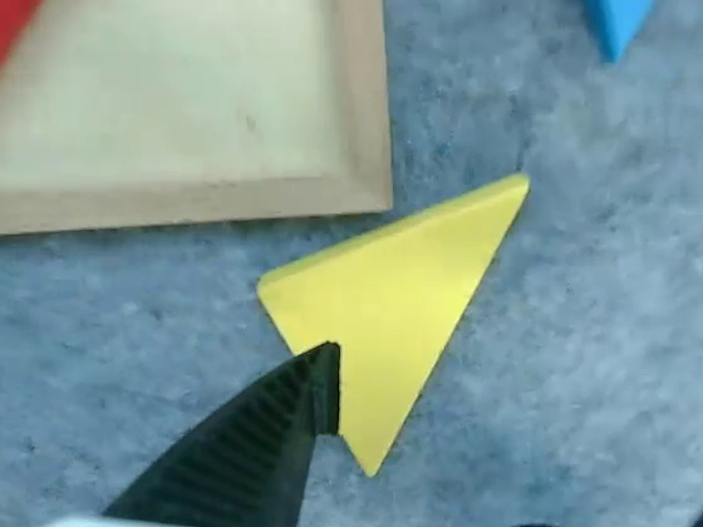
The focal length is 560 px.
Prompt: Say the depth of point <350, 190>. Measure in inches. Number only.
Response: 4.9

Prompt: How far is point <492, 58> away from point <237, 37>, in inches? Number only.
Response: 2.1

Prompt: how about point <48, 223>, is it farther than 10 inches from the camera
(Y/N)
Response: N

